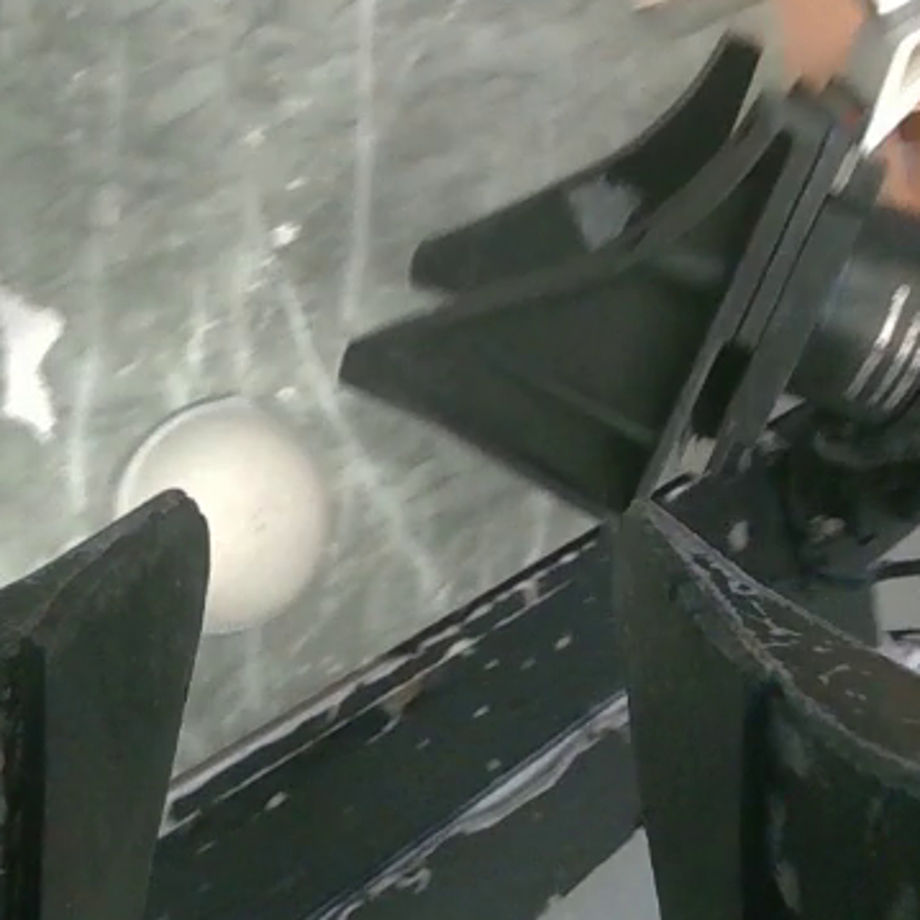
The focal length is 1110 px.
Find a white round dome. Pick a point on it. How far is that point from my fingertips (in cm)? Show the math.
Where the fingertips would meet: at (408, 511), depth: about 14.9 cm
White round dome: at (219, 452), depth: about 31.4 cm
Ahead = object depth - fingertip depth = 31.4 - 14.9 = 16.5 cm
Right of the fingertips: about -6.0 cm
Down from the fingertips: about 0.3 cm
Distance = sqrt(ahead^2 + right^2 + down^2) = sqrt(16.5^2 + (-6.0)^2 + 0.3^2) = 17.6 cm
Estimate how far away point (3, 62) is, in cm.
27.6
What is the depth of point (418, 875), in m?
0.352
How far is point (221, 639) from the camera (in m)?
0.315
